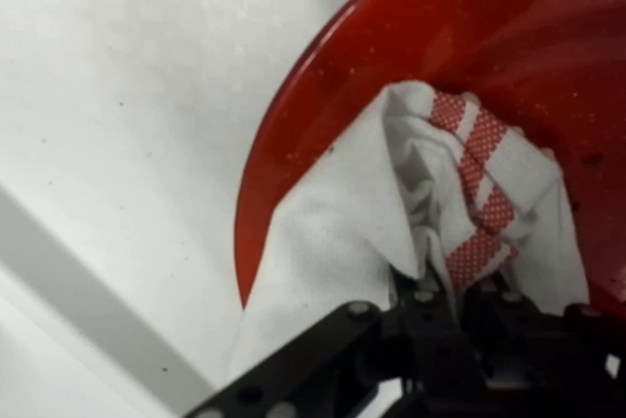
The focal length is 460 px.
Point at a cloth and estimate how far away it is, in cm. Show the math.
Location: (430, 189)
Opposite edges: (267, 241), (562, 181)
Apparent span = sqrt((562 - 267)^2 + (241 - 181)^2) = 301 px
Real span ≈ 10.0 cm
Distance from the camera = focal length * real span / apparent span = 460 * 10.0 / 301 = 15.3 cm
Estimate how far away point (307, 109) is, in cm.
14.5
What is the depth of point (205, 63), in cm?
15.9
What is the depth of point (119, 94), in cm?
16.8
